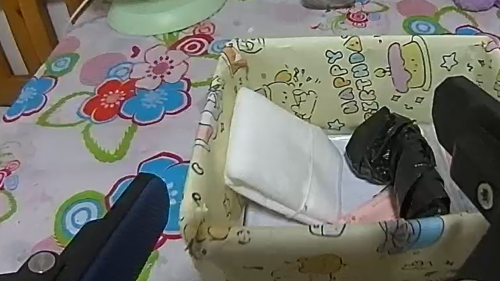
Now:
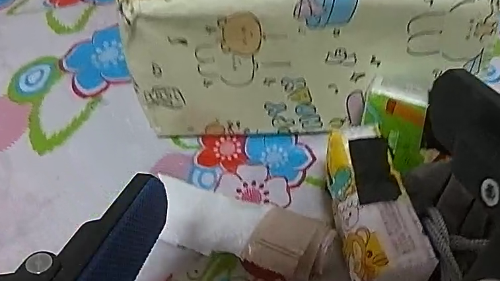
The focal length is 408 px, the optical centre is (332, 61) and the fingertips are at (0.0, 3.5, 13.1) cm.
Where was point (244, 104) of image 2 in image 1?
out of view
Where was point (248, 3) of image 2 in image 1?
[330, 246]
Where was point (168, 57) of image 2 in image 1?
[243, 276]
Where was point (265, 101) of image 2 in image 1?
out of view
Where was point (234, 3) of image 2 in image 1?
[315, 246]
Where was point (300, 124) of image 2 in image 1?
out of view
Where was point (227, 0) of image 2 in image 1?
[308, 243]
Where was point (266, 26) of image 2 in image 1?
[347, 259]
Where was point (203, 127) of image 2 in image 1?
out of view
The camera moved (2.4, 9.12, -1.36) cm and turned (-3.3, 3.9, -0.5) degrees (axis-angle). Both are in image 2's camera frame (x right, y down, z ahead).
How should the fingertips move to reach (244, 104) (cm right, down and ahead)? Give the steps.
Same point in image 1: out of view, so can't triangulate
Estimated depth ≈ 21.0 cm
Right of the camera = (x − centre x) × depth ÷ focal length = (244 − 332) × 21.0 ÷ 408 = -4.5 cm
Down from the camera = (y − centre y) × depth ÷ focal length = (104 − 61) × 21.0 ÷ 408 = 2.2 cm
Offset = (right, down, depth) − fingertips = (-4.5, 2.2, 21.0) − (0.0, 3.5, 13.1) = (-4.5, -1.3, 7.9) cm
Between the fingers? no
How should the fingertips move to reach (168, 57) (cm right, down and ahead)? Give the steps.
Same point in image 1: (243, 276)
Lens distortion: too large to triangulate
Estimated depth ≈ 18.2 cm
Right of the camera ≈ -7.7 cm
Down from the camera ≈ -0.2 cm
Offset = (right, down, depth) − fingertips = (-7.7, -0.2, 18.2) − (0.0, 3.5, 13.1) = (-7.7, -3.7, 5.1) cm
Between the fingers? no
